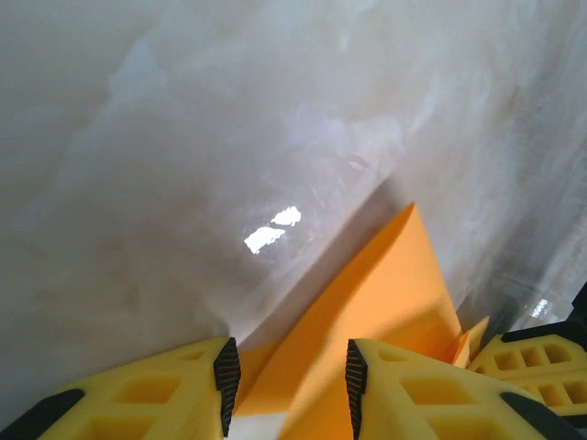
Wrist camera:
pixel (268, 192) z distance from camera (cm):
8.6
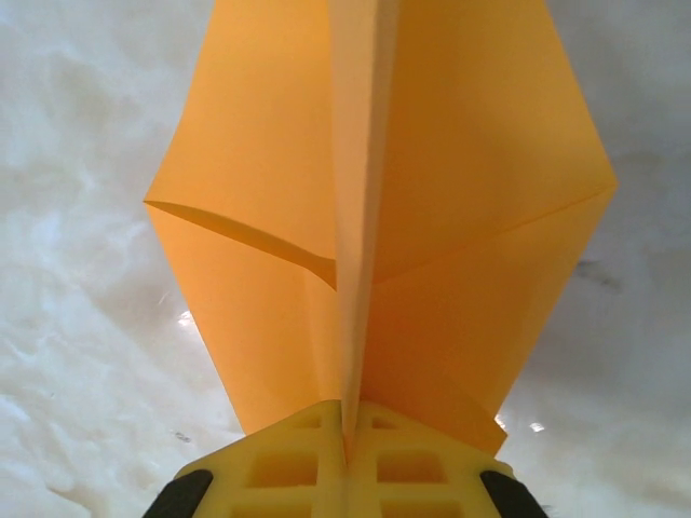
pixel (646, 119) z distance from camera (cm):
9.9
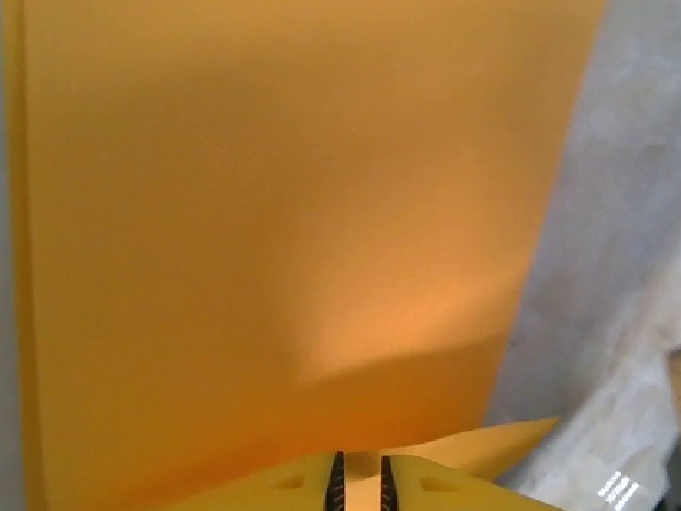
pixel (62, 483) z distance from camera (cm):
7.6
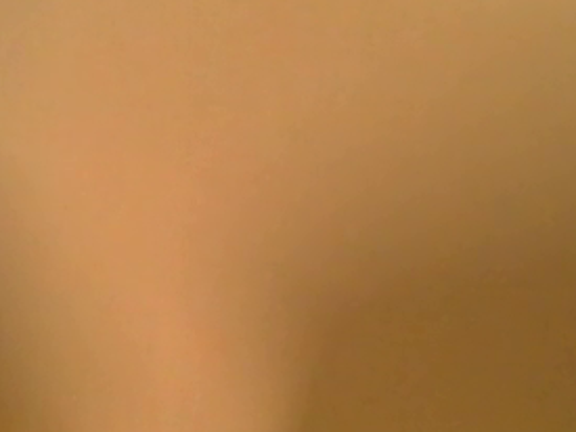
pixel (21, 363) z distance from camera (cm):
10.9
